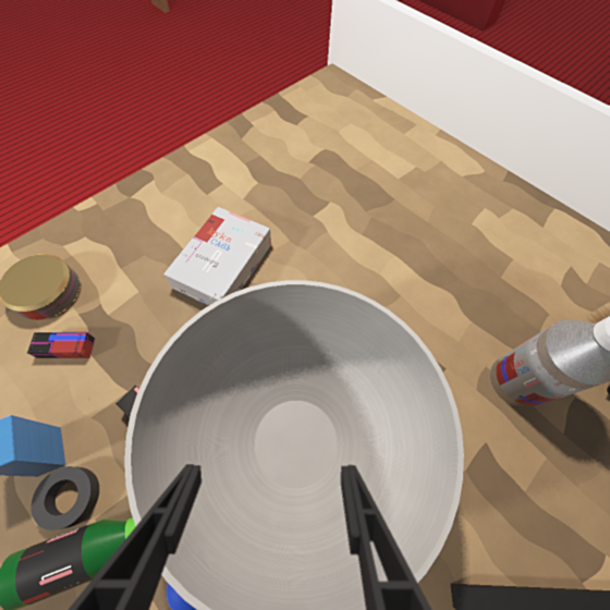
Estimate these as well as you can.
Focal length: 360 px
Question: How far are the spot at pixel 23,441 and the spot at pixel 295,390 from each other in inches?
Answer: around 11 inches

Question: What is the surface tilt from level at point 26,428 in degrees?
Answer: around 90 deg

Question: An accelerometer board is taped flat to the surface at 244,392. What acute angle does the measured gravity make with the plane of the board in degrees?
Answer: around 46 deg

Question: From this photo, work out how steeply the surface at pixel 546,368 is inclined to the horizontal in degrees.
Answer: around 90 deg

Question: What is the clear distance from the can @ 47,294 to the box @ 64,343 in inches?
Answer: around 1 inch

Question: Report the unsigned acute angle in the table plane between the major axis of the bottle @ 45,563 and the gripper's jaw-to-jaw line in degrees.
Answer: around 20 deg

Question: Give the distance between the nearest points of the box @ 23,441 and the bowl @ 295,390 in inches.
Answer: around 5 inches

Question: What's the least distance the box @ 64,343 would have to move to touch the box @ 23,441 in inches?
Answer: around 3 inches

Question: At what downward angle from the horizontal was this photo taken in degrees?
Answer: around 63 deg

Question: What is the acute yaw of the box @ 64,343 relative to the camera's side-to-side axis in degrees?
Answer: around 1 deg

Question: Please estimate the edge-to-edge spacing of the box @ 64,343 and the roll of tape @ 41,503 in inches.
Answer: around 5 inches

